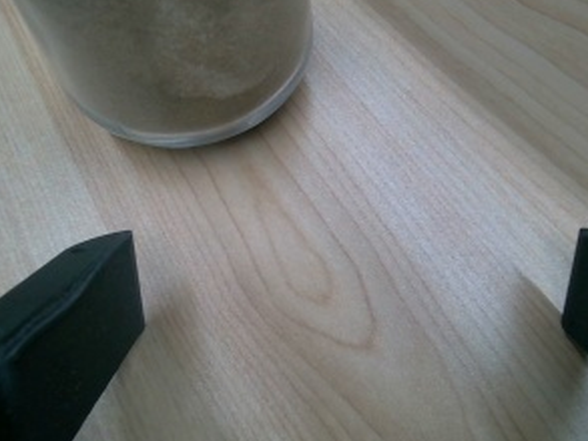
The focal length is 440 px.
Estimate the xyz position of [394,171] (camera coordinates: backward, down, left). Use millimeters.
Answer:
(-143, -16, -33)

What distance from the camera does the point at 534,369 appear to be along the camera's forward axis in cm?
11.5

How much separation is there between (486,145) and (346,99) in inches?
2.02

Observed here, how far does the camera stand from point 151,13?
0.102 metres

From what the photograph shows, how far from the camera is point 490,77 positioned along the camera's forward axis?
0.158 meters

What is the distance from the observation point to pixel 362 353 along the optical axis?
12.0 centimetres

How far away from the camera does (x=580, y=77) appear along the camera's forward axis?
156 mm

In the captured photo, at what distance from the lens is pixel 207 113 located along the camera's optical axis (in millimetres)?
133

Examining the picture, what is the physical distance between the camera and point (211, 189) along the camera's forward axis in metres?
0.144

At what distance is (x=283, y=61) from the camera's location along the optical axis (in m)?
0.136

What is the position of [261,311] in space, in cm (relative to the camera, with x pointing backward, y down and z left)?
(-12.6, 2.6, 0.9)

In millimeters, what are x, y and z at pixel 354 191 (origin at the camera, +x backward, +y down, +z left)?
(-140, -9, -20)

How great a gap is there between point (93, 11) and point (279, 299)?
0.087 m

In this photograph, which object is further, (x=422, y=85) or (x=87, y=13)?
(x=422, y=85)

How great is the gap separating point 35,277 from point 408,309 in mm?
92

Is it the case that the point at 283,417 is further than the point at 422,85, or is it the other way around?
the point at 422,85

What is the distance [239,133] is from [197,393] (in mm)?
84

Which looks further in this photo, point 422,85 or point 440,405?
point 422,85

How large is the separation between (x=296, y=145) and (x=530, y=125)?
82 mm

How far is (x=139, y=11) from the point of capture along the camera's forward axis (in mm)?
101
